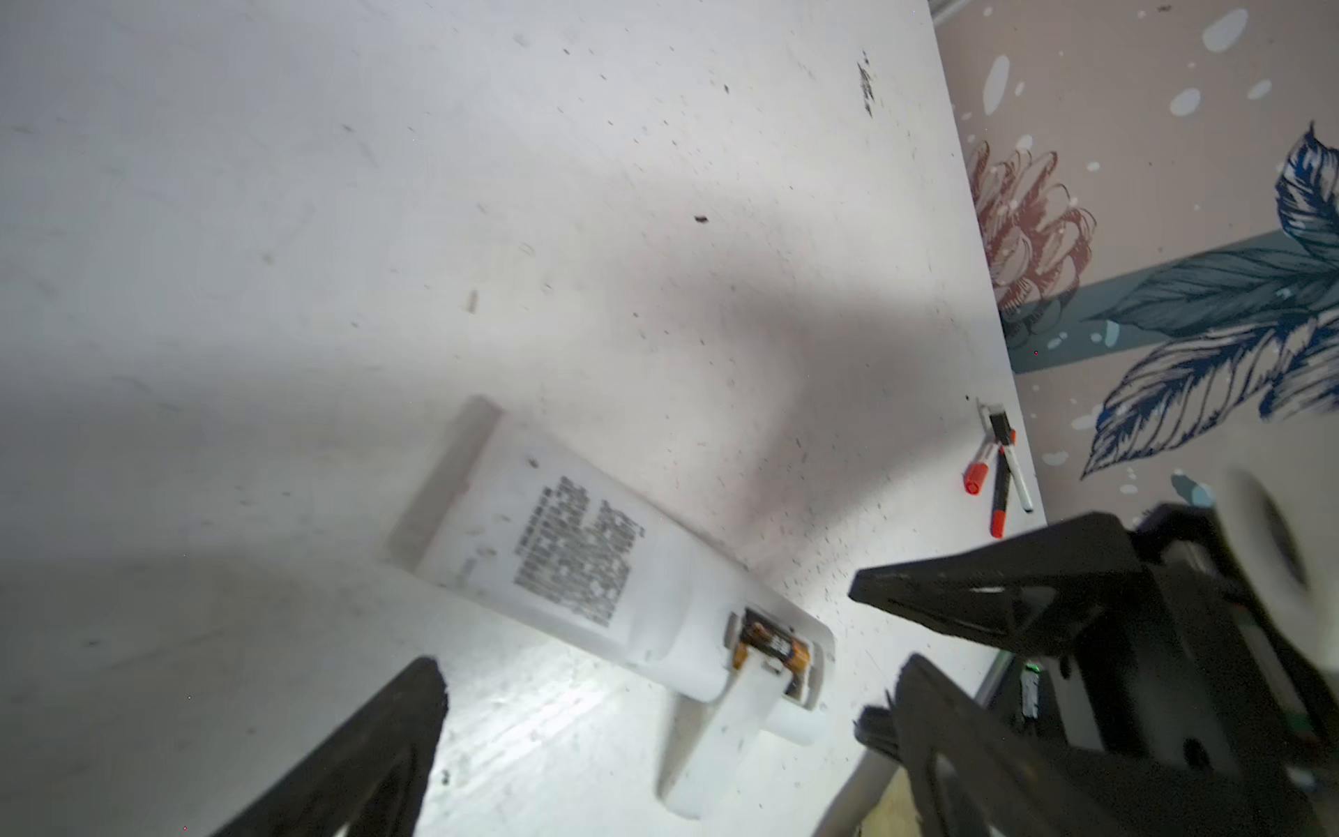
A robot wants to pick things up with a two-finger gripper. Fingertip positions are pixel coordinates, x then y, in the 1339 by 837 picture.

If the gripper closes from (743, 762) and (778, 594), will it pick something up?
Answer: No

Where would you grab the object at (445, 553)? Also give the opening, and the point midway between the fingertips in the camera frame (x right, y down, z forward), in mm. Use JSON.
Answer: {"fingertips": [[635, 717], [696, 519]], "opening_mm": 70, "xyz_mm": [1, 71, 179]}

